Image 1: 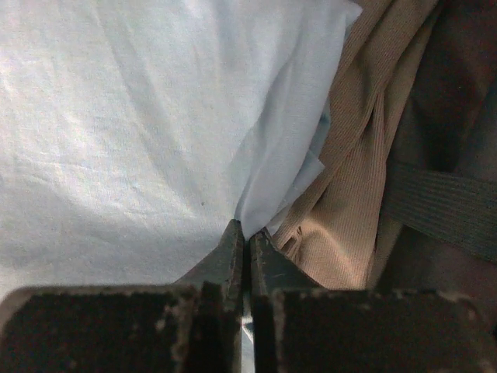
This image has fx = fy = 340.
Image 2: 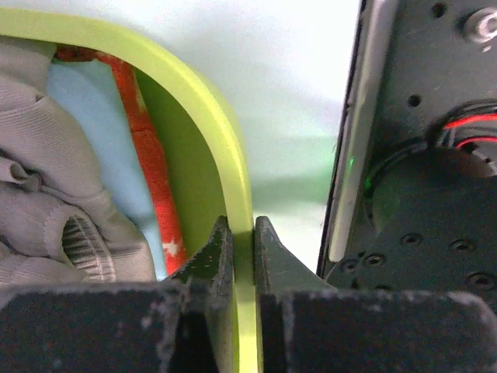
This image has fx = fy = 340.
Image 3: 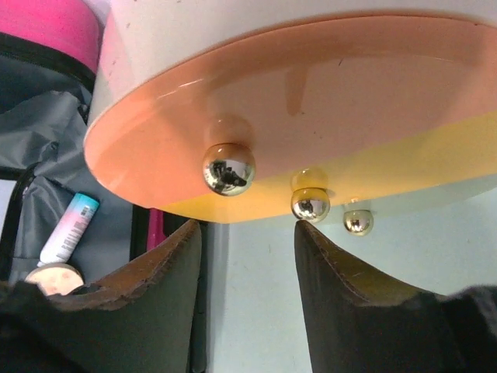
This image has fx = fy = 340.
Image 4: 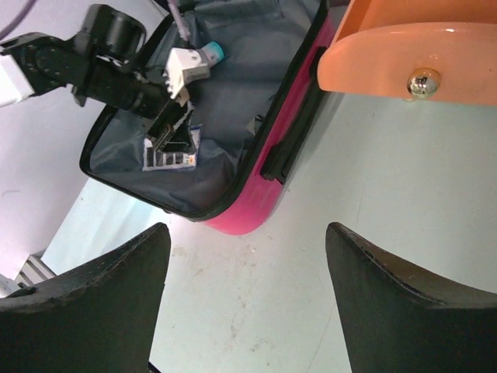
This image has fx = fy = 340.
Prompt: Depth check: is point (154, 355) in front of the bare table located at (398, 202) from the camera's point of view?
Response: No.

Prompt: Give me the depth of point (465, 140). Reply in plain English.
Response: 41.0 cm from the camera.

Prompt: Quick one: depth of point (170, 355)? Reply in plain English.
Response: The camera is 49.2 cm from point (170, 355).

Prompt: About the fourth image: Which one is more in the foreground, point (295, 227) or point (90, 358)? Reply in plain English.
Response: point (90, 358)

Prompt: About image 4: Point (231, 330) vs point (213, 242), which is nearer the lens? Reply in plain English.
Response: It's point (231, 330).

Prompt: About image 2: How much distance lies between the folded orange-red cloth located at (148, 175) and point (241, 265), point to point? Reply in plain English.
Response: That's roughly 6.7 cm.

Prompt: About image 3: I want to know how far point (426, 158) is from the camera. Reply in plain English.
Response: Roughly 15.1 cm.

